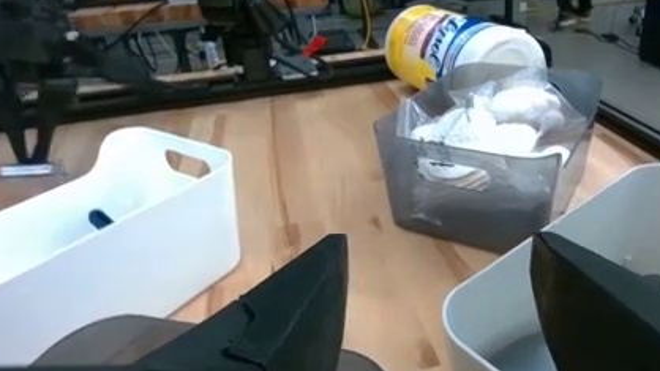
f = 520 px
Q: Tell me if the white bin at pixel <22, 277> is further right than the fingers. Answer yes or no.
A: No
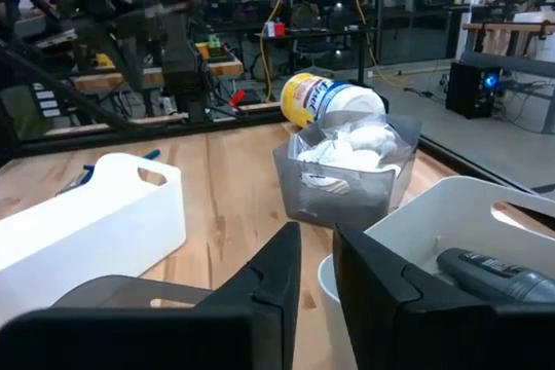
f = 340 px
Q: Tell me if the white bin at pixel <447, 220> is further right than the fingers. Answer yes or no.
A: Yes
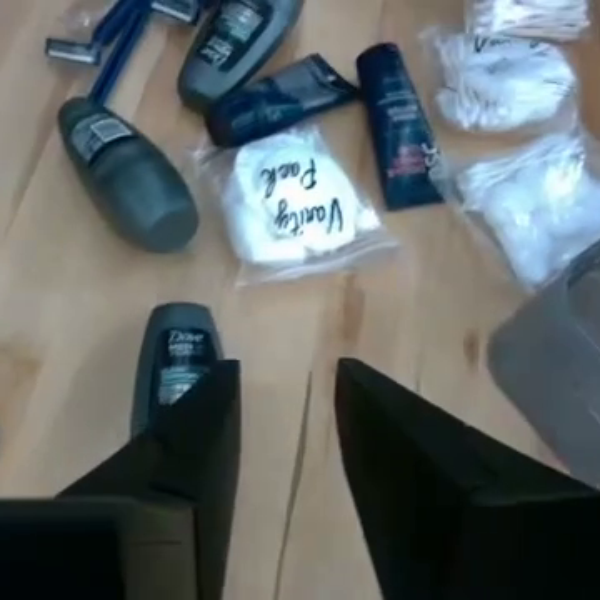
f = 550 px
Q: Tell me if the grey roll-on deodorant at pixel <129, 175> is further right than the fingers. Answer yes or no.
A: No
